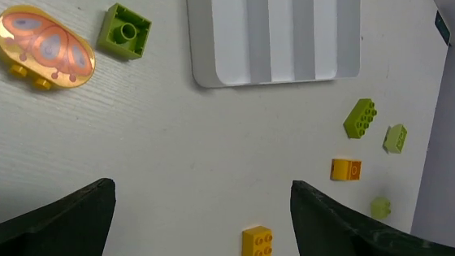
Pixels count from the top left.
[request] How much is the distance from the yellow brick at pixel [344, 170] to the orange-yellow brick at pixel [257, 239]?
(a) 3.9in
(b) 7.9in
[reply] b
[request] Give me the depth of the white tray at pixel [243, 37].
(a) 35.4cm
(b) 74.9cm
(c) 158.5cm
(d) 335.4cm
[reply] a
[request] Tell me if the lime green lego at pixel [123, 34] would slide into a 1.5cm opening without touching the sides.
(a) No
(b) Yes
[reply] a
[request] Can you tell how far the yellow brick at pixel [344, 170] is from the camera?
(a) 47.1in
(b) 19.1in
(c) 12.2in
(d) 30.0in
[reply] b
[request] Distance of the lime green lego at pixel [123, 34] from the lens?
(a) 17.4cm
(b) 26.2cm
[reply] b
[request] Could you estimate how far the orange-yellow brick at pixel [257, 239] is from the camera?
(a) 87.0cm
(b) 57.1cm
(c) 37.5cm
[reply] c
